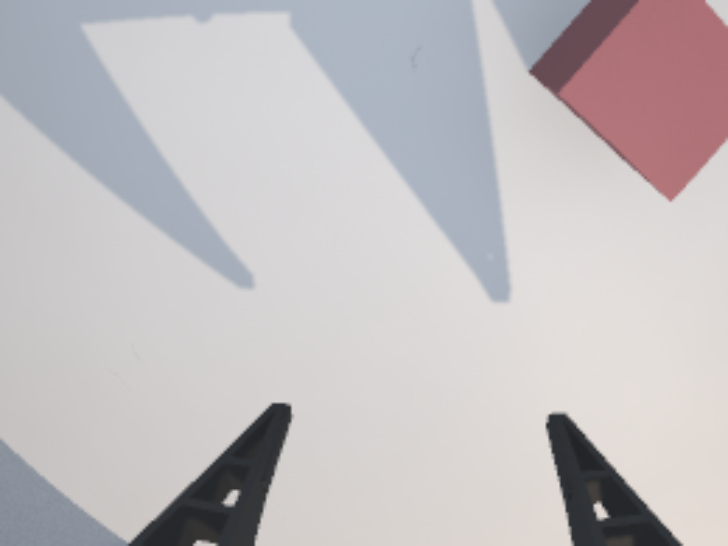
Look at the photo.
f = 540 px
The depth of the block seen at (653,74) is 8 cm.
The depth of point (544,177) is 13 cm.
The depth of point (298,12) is 12 cm.
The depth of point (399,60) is 12 cm.
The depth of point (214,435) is 19 cm.
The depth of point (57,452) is 21 cm.
